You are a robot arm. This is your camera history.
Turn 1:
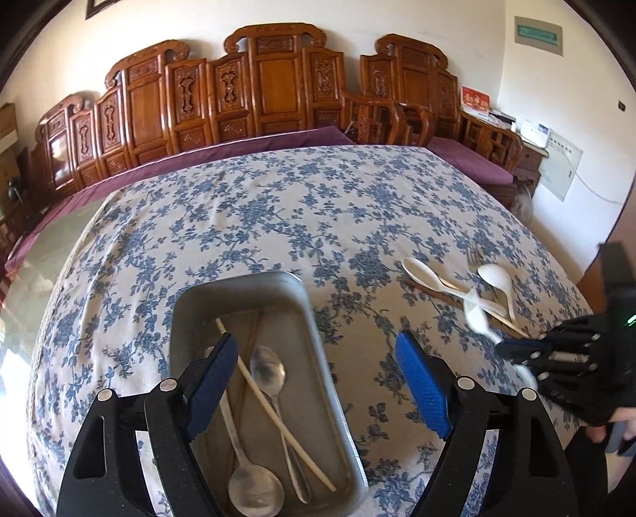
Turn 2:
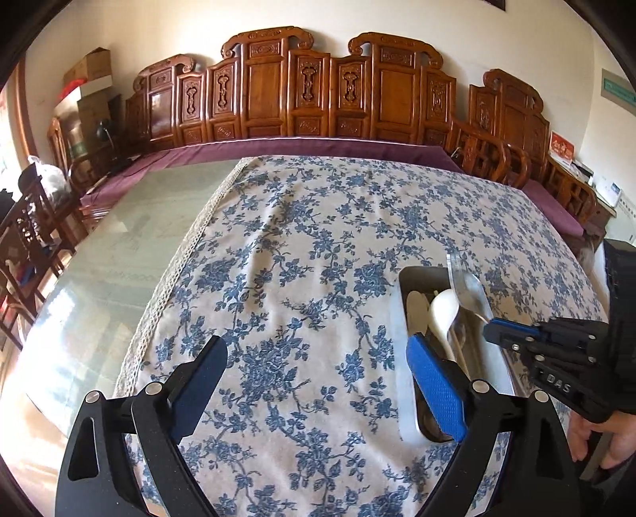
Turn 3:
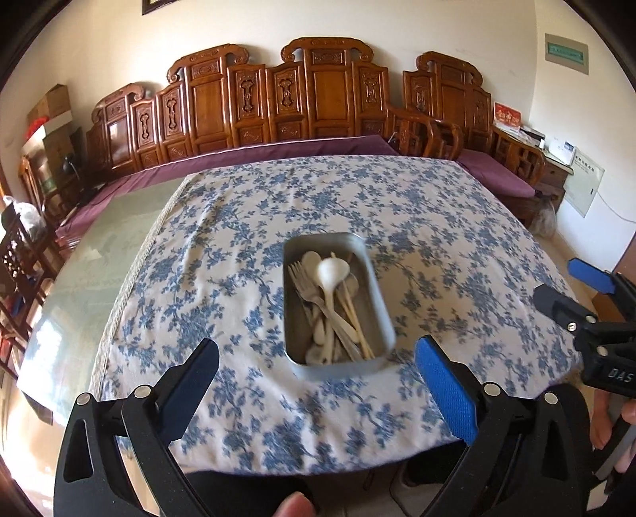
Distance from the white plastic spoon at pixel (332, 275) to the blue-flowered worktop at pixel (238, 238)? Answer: 227mm
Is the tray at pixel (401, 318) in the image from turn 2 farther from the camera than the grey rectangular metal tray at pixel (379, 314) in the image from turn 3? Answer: no
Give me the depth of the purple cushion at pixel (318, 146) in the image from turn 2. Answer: 1050mm
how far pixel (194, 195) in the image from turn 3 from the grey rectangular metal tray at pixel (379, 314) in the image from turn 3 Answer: 581mm
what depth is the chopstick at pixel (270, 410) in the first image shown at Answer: 183mm
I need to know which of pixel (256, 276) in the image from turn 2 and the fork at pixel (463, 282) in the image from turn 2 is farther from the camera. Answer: pixel (256, 276) in the image from turn 2
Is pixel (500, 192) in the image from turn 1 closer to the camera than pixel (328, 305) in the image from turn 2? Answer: no
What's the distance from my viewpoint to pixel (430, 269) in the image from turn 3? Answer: 396mm
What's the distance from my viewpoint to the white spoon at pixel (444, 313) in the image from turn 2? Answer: 250mm
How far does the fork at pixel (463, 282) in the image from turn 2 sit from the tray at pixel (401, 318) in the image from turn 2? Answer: 107mm
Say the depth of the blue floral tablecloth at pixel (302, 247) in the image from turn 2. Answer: 392mm
